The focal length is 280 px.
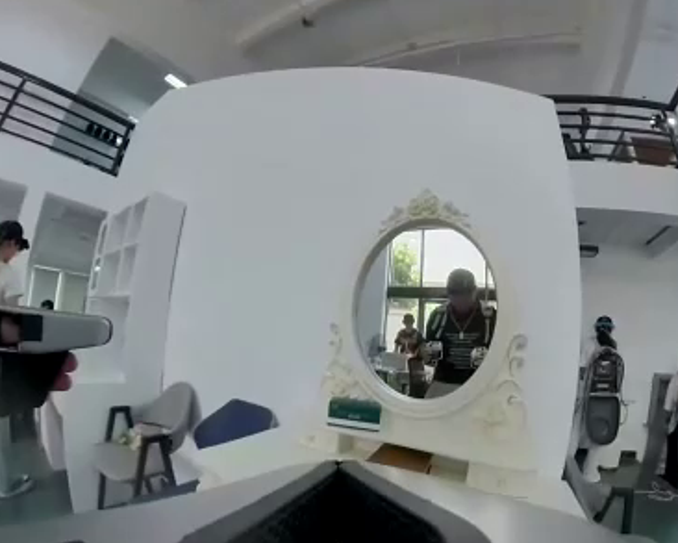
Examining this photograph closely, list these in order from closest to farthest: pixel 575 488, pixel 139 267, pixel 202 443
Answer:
pixel 575 488 < pixel 202 443 < pixel 139 267

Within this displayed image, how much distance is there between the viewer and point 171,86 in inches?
145.89

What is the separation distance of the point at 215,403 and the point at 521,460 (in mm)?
1262

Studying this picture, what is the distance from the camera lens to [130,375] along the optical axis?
50.96 inches

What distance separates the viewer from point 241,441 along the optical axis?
2.524 ft

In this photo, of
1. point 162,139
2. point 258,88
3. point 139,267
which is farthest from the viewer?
point 162,139

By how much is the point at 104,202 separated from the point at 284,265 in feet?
10.067

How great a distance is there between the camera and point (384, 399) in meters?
0.790

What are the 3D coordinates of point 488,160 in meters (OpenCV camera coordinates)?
(0.478, -0.376, 0.842)

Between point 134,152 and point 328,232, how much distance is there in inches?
116.57

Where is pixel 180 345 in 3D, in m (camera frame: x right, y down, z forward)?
(-0.887, 0.387, 1.402)

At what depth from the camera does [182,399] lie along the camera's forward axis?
123.2 centimetres

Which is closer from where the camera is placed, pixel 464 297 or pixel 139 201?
pixel 464 297

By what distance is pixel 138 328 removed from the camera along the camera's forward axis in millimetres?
1378

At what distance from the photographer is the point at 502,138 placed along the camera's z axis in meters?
0.841

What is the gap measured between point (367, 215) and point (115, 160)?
12.266 ft

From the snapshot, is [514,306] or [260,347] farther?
[260,347]

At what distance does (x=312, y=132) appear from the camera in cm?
125.8

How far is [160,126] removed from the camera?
7.833 ft

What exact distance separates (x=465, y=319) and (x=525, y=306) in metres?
0.171

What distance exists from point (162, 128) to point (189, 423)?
8.478ft

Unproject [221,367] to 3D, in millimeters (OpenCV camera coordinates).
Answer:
(-557, 438, 1202)
